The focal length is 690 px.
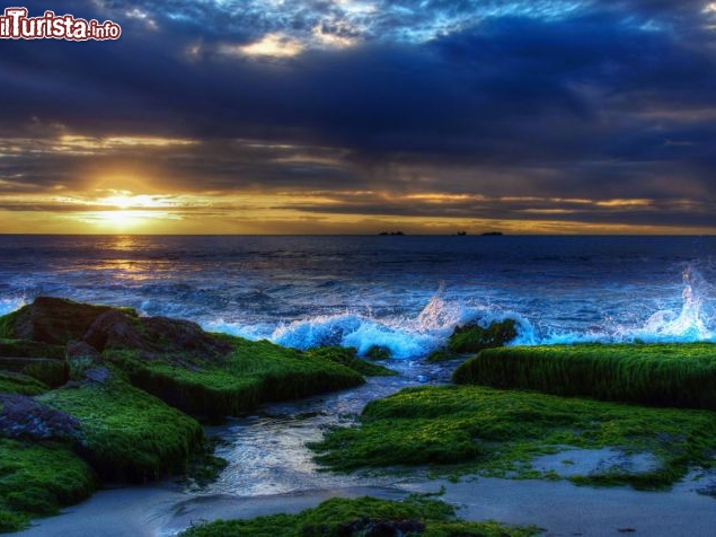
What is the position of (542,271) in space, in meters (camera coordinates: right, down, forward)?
(14.23, 0.22, 53.23)

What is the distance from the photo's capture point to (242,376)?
940 cm

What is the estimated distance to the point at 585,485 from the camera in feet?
18.2

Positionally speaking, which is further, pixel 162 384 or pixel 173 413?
pixel 162 384

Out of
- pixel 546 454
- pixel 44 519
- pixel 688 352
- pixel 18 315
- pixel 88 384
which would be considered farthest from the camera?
pixel 18 315

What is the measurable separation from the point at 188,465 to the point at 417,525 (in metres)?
3.00

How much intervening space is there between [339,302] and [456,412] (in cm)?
2013

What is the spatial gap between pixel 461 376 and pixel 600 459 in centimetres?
443

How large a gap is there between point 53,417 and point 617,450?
5.11 m

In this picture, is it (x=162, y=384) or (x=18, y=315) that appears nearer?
(x=162, y=384)

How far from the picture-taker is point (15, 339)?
980 cm

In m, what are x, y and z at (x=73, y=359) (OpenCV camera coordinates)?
(-3.41, 1.09, 8.29)

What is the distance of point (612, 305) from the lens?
87.9 ft

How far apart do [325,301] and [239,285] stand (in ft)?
32.0

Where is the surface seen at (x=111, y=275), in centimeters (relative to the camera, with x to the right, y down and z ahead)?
(-1636, 49, 4580)

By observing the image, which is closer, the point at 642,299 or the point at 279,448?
the point at 279,448

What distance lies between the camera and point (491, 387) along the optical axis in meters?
9.85

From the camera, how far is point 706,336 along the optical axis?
48.5ft

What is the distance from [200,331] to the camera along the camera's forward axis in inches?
407

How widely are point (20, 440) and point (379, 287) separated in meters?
30.9

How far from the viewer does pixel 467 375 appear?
1039 centimetres

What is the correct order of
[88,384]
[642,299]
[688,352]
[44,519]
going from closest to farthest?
[44,519]
[88,384]
[688,352]
[642,299]

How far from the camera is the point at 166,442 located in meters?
6.39
